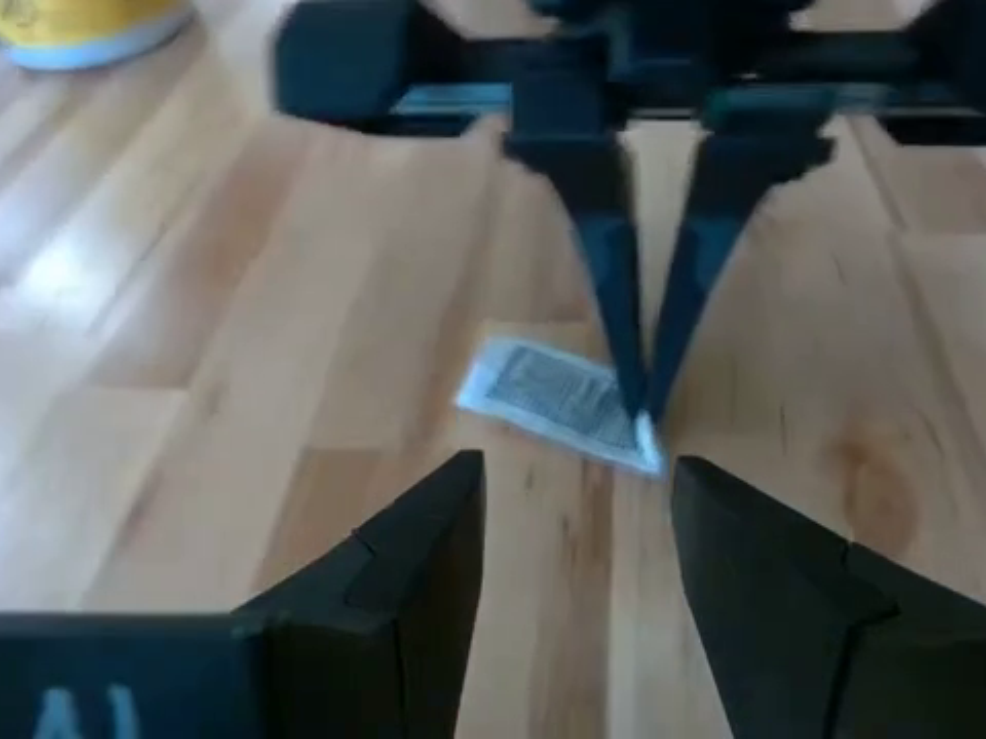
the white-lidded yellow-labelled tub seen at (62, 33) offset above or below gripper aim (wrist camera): 105 mm up
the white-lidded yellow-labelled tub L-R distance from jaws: 251 mm to the left
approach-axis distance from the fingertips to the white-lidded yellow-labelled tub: 279 mm
